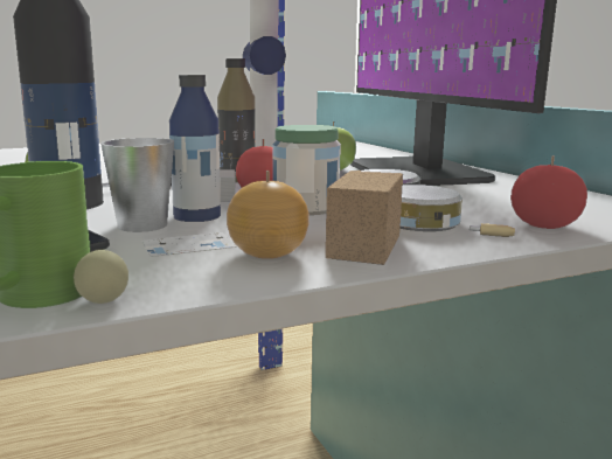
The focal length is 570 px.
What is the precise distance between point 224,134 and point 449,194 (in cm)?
36.3

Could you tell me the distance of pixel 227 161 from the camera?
854 millimetres

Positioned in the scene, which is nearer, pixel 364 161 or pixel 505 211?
pixel 505 211

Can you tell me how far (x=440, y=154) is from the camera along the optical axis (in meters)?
0.94

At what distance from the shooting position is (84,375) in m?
2.06

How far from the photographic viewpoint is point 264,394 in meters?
2.00

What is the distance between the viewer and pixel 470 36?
77.5 cm

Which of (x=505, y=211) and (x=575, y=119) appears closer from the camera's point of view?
(x=505, y=211)

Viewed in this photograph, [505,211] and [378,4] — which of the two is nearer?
[505,211]

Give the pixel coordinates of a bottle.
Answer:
(235, 115)

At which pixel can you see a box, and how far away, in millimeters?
(363, 216), 505 millimeters

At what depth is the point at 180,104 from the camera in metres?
0.61

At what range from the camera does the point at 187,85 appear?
610 mm

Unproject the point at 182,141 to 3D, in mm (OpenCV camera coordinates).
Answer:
(-137, -97, 614)

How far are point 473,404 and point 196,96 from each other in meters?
0.82

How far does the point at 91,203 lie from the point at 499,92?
1.723 ft

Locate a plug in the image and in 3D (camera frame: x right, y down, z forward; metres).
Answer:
[494,230], at (0.190, 0.001, 0.601)

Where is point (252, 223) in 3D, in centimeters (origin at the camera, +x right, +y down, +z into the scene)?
(-4.6, -0.5, 48.5)

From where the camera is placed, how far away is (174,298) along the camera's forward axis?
0.43m

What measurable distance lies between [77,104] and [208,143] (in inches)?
6.88
